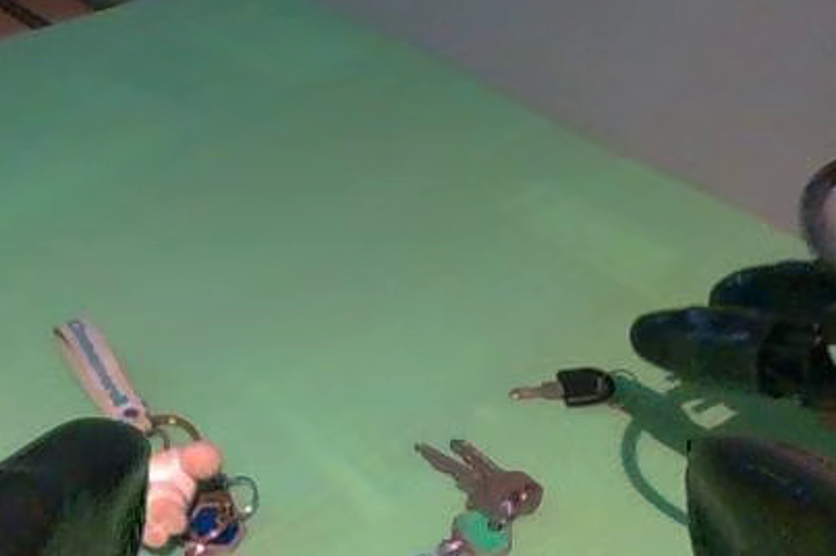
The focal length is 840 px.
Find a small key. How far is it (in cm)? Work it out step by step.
Location: (583, 384)
Endpoints: (523, 386), (615, 386)
Apparent size = 615 - 523 = 92 px
Real size ≈ 3.9 cm
Distance from the camera = focal length · real size / apparent size = 840 · 3.9 / 92 = 35.6 cm
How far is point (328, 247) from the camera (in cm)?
43.1
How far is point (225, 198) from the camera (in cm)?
45.7
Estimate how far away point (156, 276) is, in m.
0.413
